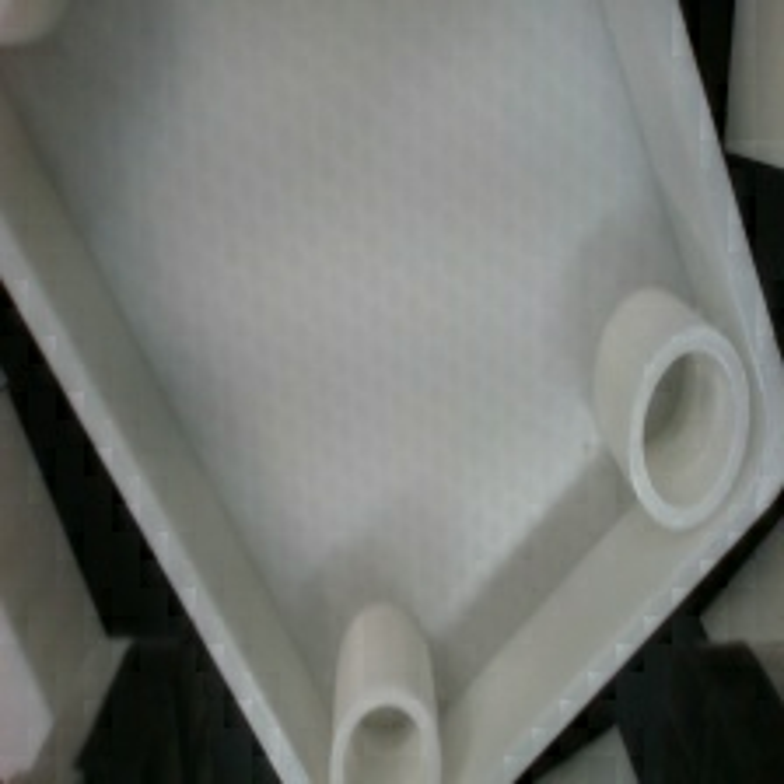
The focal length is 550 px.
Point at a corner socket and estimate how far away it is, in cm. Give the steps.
Pixel: (386, 701)
Edge pixels: (337, 693), (435, 693)
Size in pixels = 435 - 337 = 98 px
True size: about 3.3 cm
Depth = focal length * true size / size in pixels = 550 * 3.3 / 98 = 18.5 cm
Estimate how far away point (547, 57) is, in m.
0.161
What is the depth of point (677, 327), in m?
0.165
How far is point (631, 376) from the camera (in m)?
0.167
